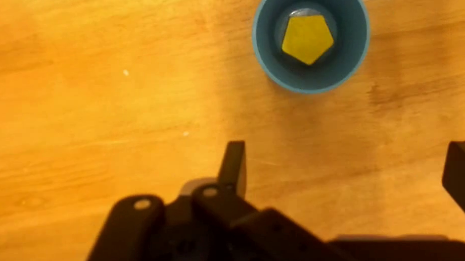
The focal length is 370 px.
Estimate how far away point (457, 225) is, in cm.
36.3
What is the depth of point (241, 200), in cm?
11.1
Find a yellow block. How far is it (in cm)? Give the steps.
Location: (307, 38)
Edges: (297, 59), (319, 14)
Span in pixels = √((319 − 297)² + (59 − 14)²) = 50 px
Real span ≈ 4.2 cm
Depth = focal length × real span ÷ span in pixels = 370 × 4.2 ÷ 50 = 31.1 cm
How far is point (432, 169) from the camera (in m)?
0.351
